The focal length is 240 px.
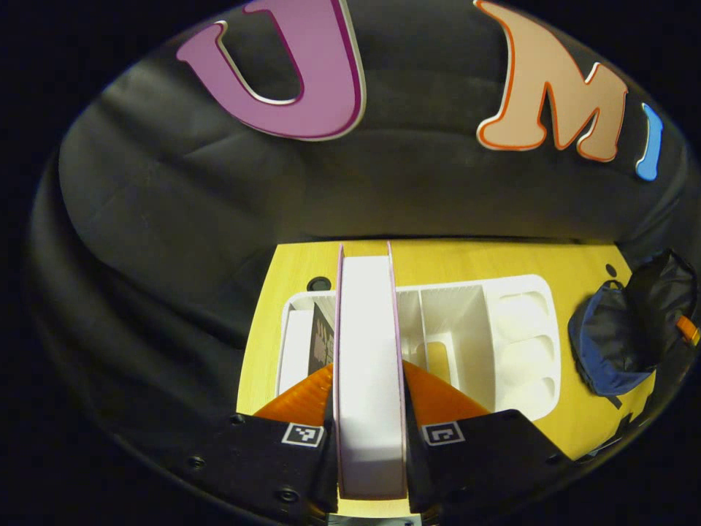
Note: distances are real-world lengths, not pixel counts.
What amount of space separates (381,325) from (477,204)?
0.341 metres

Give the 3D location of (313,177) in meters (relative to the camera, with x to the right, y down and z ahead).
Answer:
(-0.059, -0.150, 0.337)

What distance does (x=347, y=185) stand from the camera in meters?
0.348

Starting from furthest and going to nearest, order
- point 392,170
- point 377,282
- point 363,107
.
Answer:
point 392,170
point 363,107
point 377,282

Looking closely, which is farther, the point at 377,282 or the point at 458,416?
the point at 377,282

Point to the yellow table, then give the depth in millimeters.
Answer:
(559,258), 444 millimeters

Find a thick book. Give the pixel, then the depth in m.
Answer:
(369, 344), 0.119 m

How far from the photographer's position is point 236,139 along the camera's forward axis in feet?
0.896

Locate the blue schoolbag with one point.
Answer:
[622, 336]

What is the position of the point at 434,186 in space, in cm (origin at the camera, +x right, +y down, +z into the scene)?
(12.7, -13.5, 32.8)

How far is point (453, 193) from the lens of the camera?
0.337 metres

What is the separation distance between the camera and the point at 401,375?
0.333 feet

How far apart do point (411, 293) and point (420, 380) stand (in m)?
0.162

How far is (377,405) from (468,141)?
329 millimetres

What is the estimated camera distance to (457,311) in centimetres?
30.0

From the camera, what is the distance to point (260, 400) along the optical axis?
1.071ft

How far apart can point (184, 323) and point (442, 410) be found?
0.610m

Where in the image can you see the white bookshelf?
(479,307)

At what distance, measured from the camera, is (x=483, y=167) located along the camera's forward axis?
0.273 metres

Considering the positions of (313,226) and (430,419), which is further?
(313,226)

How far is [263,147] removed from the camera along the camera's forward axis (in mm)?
289
